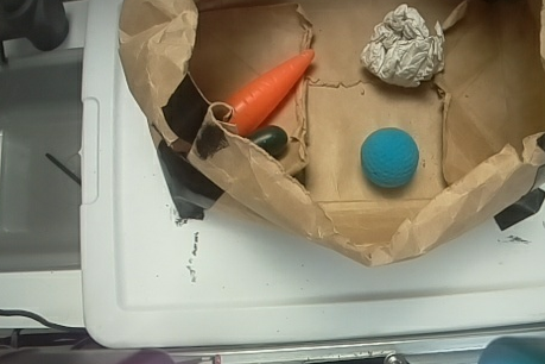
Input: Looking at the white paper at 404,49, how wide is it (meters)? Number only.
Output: 0.055
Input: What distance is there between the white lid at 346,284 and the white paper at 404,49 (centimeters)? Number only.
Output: 16.7
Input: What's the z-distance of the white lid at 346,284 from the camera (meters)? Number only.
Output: 0.282
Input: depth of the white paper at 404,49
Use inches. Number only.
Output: 10.2
